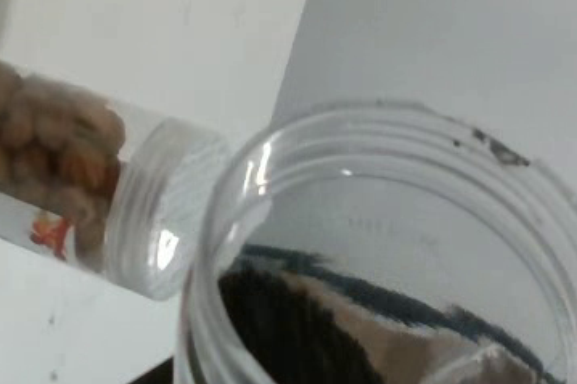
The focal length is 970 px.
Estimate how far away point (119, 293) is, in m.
0.64
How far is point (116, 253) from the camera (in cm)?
33.3
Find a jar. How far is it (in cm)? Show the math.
Location: (92, 180)
Opposite edges: (12, 241), (68, 85)
Span in the image = sqrt((68 - 12)**2 + (241 - 85)**2) = 166 px
True span ~ 6.0 cm
Distance = focal length * true span / span in the image = 970 * 6.0 / 166 = 35.1 cm
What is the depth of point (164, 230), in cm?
33.3
